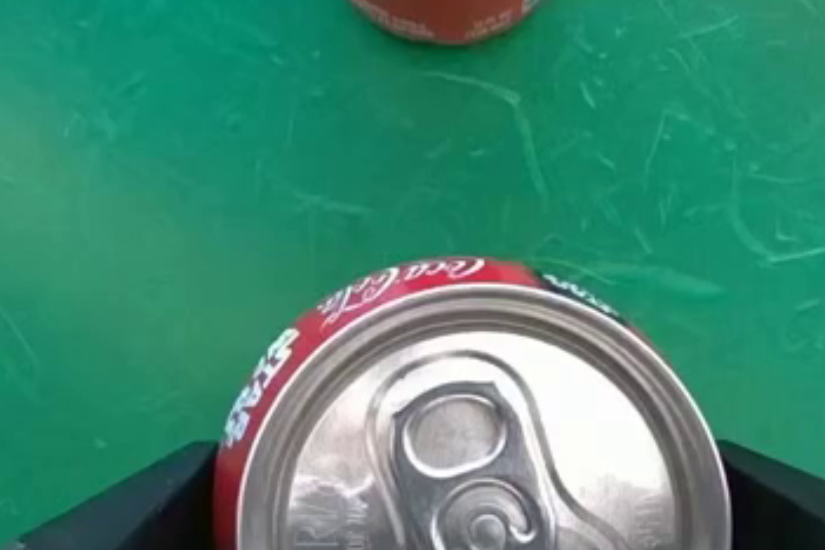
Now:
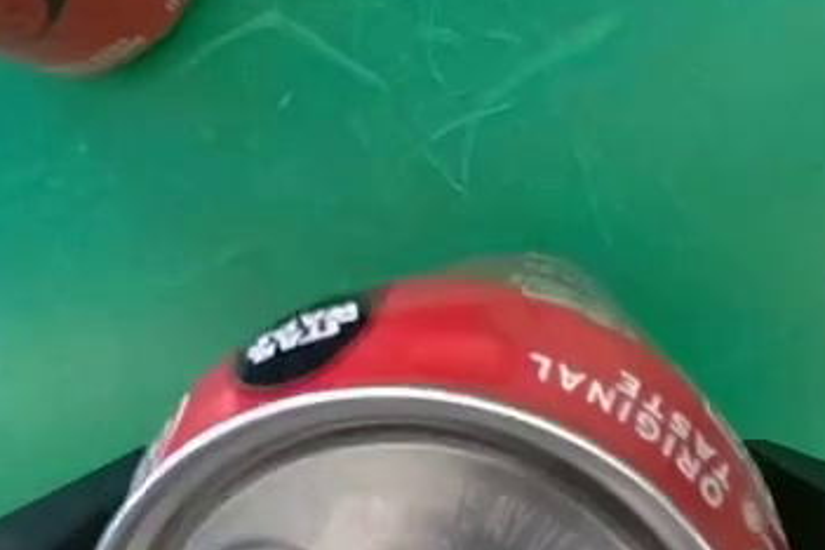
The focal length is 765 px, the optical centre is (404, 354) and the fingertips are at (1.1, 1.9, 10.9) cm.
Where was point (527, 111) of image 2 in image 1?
[619, 297]
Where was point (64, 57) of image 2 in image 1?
[382, 2]
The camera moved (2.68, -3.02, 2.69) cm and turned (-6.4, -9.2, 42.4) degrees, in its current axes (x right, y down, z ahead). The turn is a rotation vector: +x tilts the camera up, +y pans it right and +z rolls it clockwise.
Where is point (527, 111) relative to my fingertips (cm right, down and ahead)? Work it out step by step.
Same point in image 1: (619, 297)
Lens distortion: small
Corrected for the turn = (619, 297) rotated by (6.4, 9.2, -42.4) degrees = (618, 25)
Parallax in x = 618 - 527 = 91 px
Pixels from centre = 618 - 404 = 214 px
Depth = (focal length · move right - pixels from centre · move ahead) / parallax = (765 · 2.68 - 214 · 2.69) / 91 = (2050.2 - 575.66) / 91 = 1474.54 / 91 = 16.2 cm
Right of the camera = (x - centre x) · depth / focal length = (527 - 404) · 16.2 / 765 = 2.6 cm
Down from the camera = (y - centre y) · depth / focal length = (111 - 354) · 16.2 / 765 = -5.1 cm
Offset = (right, down, depth) - fingertips = (2.6, -5.1, 16.2) - (1.1, 1.9, 10.9) = (1.5, -7.0, 5.3) cm
Is that point where the fingertips would close? no
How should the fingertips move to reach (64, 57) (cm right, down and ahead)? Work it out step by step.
Same point in image 1: (382, 2)
Lens distortion: small
Corrected for the turn = (382, 2) rotated by (6.4, 9.2, -42.4) degrees = (224, -23)
Parallax in x = 224 - 64 = 160 px
Pixels from centre = 224 - 404 = -180 px
Depth = (focal length · move right - pixels from centre · move ahead) / parallax = (765 · 2.68 - (-180) · 2.69) / 160 = (2050.2 - (-484.2)) / 160 = 2534.4 / 160 = 15.8 cm
Right of the camera = (x - centre x) · depth / focal length = (64 - 404) · 15.8 / 765 = -7.0 cm
Down from the camera = (y - centre y) · depth / focal length = (57 - 354) · 15.8 / 765 = -6.1 cm
Offset = (right, down, depth) - fingertips = (-7.0, -6.1, 15.8) - (1.1, 1.9, 10.9) = (-8.1, -8.0, 4.9) cm
Is that point where the fingertips would close? no
